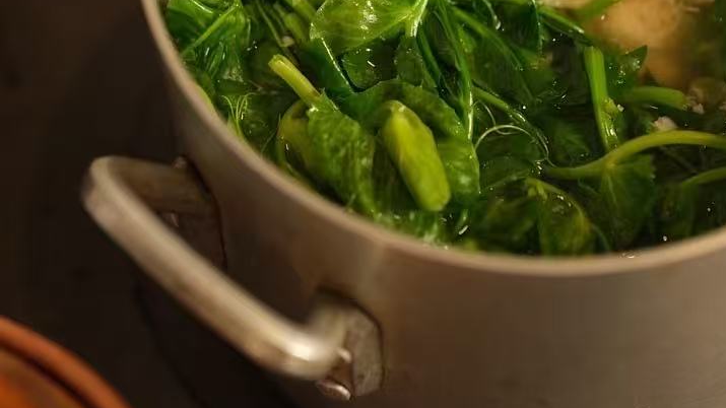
The estimated depth of point (628, 61) from the camera is 0.557 metres.
The camera depth at the green stem at (651, 143) is 0.529 metres.
Of the pair the green leafy vegetable at (451, 74) and the pot handle at (215, 293), the one farther out is the green leafy vegetable.
